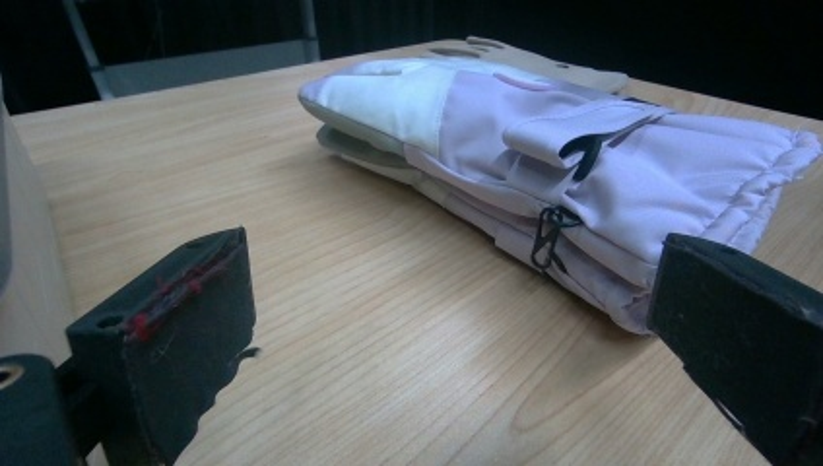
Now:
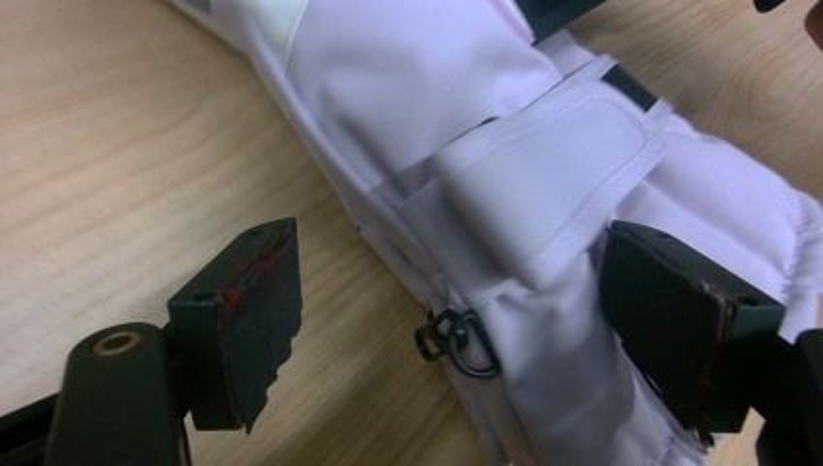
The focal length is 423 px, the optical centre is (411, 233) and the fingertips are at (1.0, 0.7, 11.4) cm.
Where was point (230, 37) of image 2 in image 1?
[404, 179]
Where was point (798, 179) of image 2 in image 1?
out of view
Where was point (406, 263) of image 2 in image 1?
[523, 234]
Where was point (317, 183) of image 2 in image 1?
[465, 235]
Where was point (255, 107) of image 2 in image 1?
[419, 210]
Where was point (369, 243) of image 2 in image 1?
[502, 247]
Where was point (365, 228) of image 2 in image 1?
[498, 234]
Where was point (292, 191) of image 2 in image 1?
[446, 242]
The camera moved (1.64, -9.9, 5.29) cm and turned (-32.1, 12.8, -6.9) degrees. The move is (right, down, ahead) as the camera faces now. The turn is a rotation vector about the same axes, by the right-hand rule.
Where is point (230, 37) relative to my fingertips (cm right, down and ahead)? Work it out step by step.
In image 1: (404, 179)
Lens distortion: small
With the camera's turn undone = (404, 179) rotated by (32.1, -12.8, 6.9) degrees = (315, -130)
Parallax in y = -130 - 37 = -167 px
Pixels from centre = -130 - 233 = -363 px
Depth = (focal length * move down - pixels from centre * move ahead) / parallax = (423 * (-9.9) - (-363) * 5.29) / (-167) = (-4187.7 - (-1920.27)) / (-167) = -2267.43 / (-167) = 13.6 cm
Right of the camera = (x - centre x) * depth / focal length = (230 - 411) * 13.6 / 423 = -5.8 cm
Down from the camera = (y - centre y) * depth / focal length = (37 - 233) * 13.6 / 423 = -6.3 cm
From the fingertips = (right, down, depth) - fingertips = (-5.8, -6.3, 13.6) - (1.0, 0.7, 11.4) = (-6.8, -7.0, 2.2) cm
Would the fingertips close on that exact spot? no
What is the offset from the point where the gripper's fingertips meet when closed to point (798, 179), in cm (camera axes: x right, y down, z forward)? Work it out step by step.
In image 1: out of view, so can't triangulate
Depth ≈ 19.6 cm
Right of the camera ≈ 18.1 cm
Down from the camera ≈ -2.5 cm
From the fingertips = (right, down, depth) - fingertips = (18.1, -2.5, 19.6) - (1.0, 0.7, 11.4) = (17.1, -3.2, 8.2) cm
Would the fingertips close on that exact spot? no
